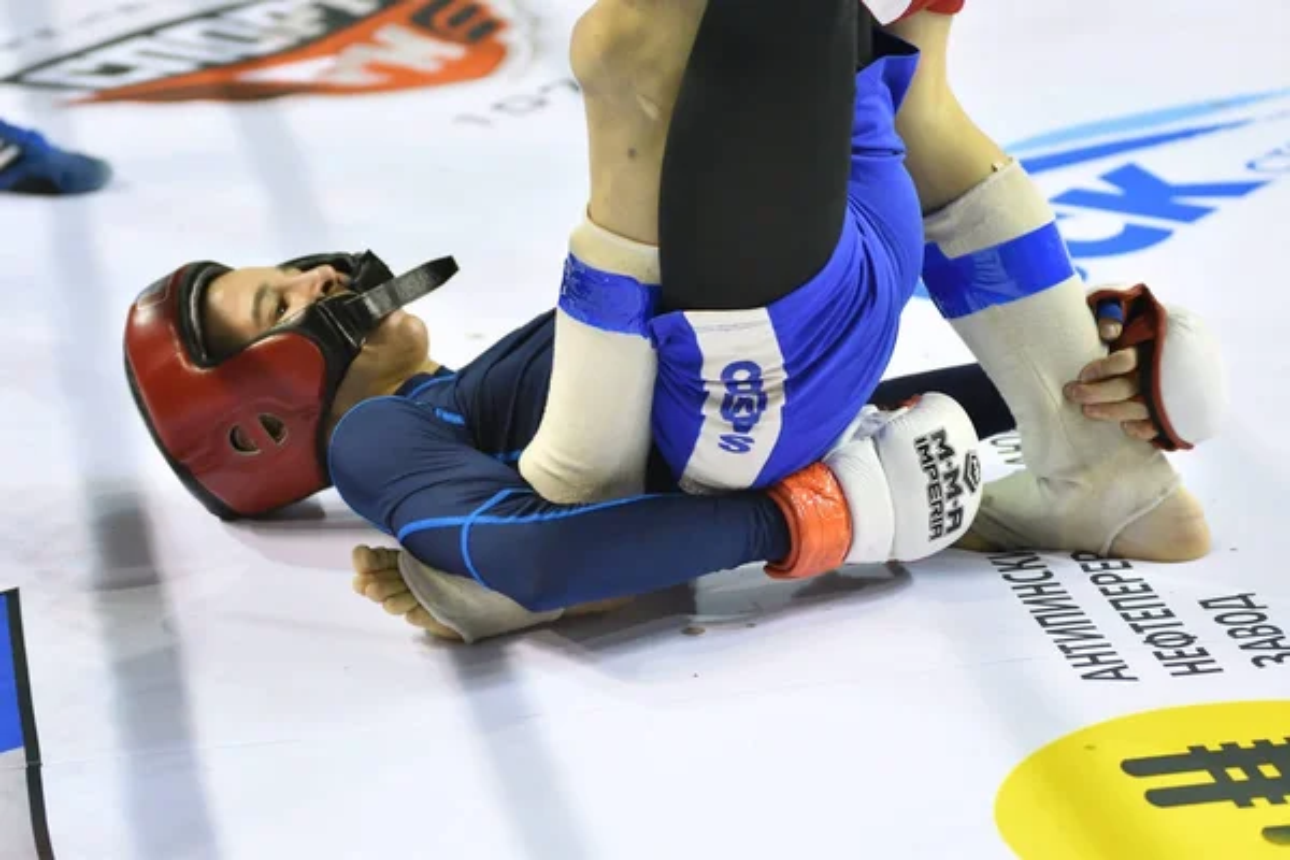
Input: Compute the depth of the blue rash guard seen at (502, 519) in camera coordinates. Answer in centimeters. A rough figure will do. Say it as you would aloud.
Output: Two hundred thirteen centimetres.
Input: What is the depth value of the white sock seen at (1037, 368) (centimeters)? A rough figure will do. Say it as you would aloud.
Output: Two hundred twenty-nine centimetres.
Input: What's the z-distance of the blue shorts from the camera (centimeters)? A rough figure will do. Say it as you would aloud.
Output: Two hundred six centimetres.
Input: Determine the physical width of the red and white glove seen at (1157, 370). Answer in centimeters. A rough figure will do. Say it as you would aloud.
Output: Thirteen centimetres.
